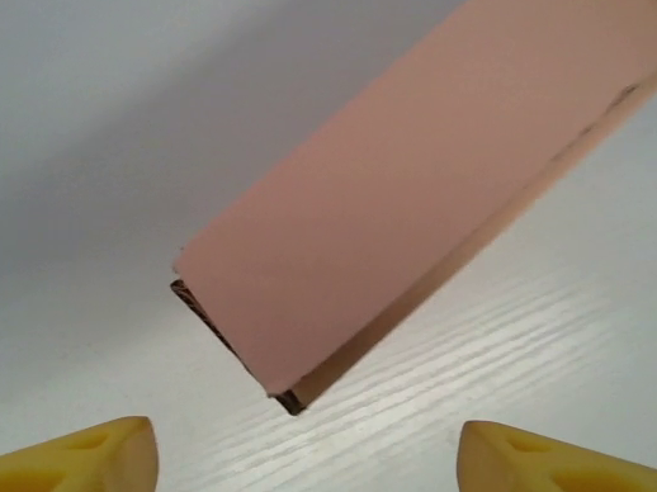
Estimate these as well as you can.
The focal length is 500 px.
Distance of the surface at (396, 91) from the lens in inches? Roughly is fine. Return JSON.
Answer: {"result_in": 4}
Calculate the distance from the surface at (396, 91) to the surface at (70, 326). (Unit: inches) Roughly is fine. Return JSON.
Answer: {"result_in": 6}
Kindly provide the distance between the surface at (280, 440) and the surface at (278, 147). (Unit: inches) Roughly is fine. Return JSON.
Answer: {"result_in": 5}
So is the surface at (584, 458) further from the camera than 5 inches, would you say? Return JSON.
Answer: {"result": false}
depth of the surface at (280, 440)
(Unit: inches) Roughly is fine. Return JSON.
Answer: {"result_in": 8}
